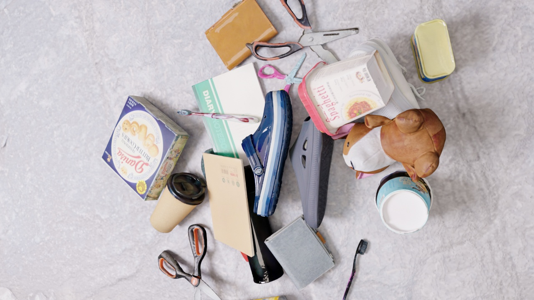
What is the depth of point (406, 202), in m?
0.65
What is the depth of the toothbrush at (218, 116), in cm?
83.0
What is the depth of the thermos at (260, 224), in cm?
82.6
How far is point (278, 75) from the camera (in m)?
0.79
